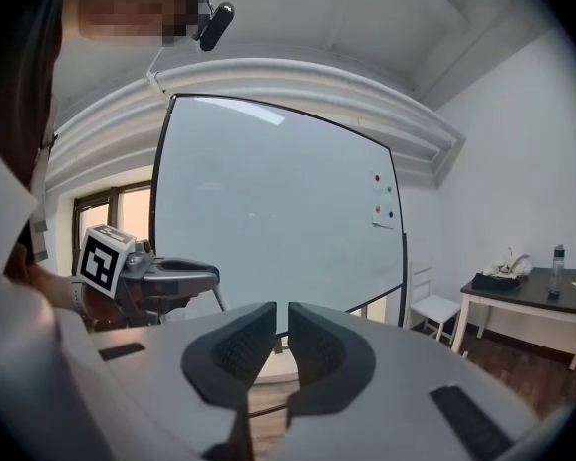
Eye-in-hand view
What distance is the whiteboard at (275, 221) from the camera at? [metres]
0.492 metres.
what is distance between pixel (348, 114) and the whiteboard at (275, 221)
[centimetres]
100.4 centimetres.
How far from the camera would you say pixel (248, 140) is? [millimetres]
471 millimetres.
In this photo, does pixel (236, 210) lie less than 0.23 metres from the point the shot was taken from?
No.
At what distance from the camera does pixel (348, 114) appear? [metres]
0.875 metres.
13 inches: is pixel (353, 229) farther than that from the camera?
Yes.
